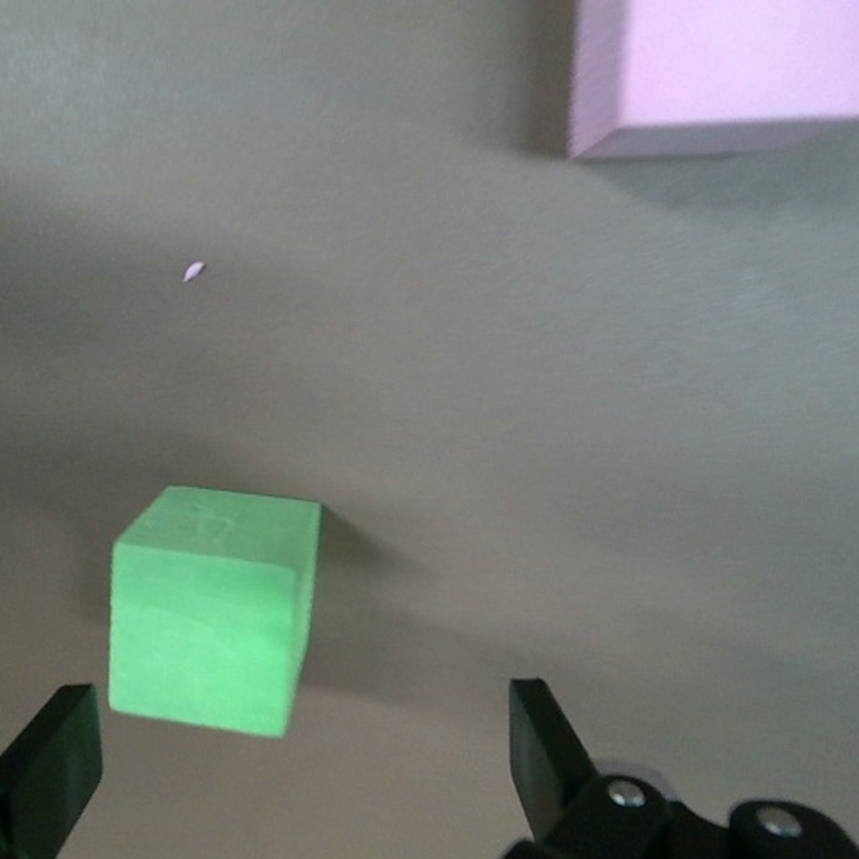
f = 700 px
Am I, at my fingertips, closer than 40 centimeters to the pink block seen at (675,76)?
a) No b) Yes
b
left or right to line up w/ the green block seen at (213,569)?
a) right b) left
b
My camera shows the green block seen at (213,569); should I move up or down in this frame to point straight at it?
a) up b) down
a
With 6 centimeters more along my pointing direction, would I still be short of the green block seen at (213,569)?
a) Yes b) No
b
